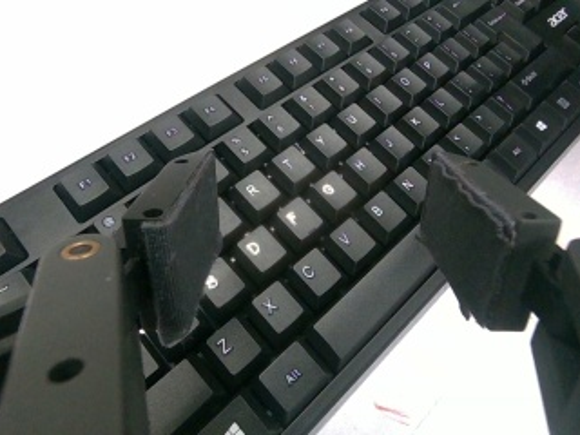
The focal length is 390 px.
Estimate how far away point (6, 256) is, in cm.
12.8
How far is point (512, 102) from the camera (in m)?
0.191
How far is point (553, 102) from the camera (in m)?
0.196
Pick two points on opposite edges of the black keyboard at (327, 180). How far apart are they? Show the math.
True size ≈ 13.1 cm
Opposite edges: (260, 59), (407, 322)
Size in the image = √((407 - 260)² + (322 - 59)²) = 301 px
